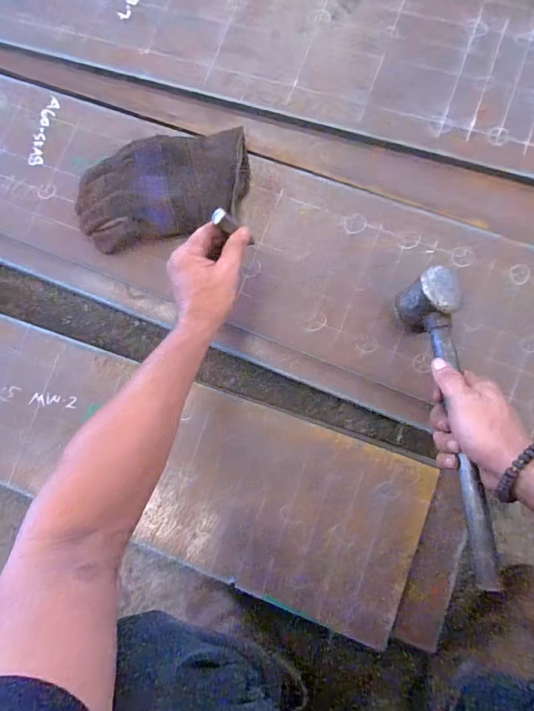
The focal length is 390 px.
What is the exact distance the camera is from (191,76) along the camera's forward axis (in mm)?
552

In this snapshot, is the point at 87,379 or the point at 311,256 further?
the point at 87,379

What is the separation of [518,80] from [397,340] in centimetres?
37.0

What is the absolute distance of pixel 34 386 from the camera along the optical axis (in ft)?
1.83

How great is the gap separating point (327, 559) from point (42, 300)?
61.9cm

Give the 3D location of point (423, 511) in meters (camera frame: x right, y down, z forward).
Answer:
(0.188, 0.187, 0.472)

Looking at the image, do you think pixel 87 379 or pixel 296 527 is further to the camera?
pixel 87 379

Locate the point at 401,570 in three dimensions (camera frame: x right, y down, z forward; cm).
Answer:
(16.0, 25.6, 46.8)

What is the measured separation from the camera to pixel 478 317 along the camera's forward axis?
46.0cm

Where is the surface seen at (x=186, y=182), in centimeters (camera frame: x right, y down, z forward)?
(-10.4, -22.2, 50.5)

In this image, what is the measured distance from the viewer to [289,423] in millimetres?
497

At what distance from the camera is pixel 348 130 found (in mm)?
517

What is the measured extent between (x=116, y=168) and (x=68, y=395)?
0.31 metres

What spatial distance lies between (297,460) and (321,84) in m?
0.49

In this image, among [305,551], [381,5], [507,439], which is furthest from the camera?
[381,5]

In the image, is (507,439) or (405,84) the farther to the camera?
(405,84)

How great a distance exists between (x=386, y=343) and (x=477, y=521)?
0.669 ft

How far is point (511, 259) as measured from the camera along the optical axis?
0.47 meters

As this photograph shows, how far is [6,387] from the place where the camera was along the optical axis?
56.1cm

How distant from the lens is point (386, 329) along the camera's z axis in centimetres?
46.4

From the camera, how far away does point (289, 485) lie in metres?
0.49

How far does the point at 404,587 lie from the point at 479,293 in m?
0.36

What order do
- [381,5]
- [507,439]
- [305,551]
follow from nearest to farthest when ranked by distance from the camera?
[507,439] < [305,551] < [381,5]
